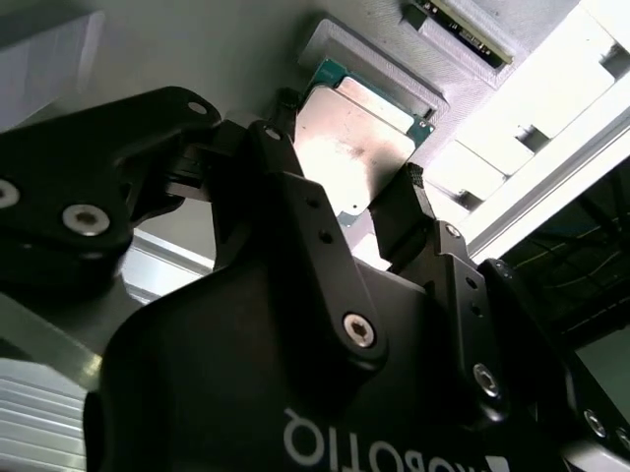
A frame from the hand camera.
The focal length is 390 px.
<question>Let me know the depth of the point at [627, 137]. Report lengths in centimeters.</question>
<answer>~17.1 cm</answer>
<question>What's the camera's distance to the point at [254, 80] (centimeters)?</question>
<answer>~15.3 cm</answer>
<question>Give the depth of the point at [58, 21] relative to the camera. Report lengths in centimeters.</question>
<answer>~12.7 cm</answer>
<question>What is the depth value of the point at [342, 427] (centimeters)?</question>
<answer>~6.2 cm</answer>
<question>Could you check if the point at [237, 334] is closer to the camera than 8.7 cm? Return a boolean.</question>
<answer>true</answer>
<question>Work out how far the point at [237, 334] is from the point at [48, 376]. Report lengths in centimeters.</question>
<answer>~32.5 cm</answer>
